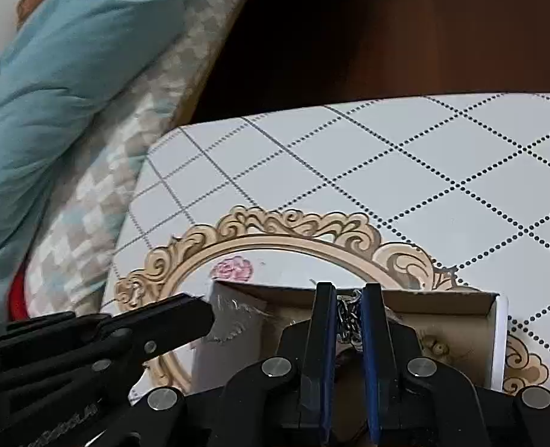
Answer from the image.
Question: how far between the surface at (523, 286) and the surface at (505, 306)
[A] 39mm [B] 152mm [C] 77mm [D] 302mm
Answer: C

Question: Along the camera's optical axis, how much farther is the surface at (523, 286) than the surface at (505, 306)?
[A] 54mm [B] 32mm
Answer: A

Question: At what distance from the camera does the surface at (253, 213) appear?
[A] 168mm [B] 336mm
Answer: B

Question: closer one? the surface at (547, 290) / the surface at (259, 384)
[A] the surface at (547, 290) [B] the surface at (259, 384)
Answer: B

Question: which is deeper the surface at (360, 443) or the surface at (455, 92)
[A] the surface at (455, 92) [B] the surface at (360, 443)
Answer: A

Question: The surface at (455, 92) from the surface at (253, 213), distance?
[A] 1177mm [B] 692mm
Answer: B

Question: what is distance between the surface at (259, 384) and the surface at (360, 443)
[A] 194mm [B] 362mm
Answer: A

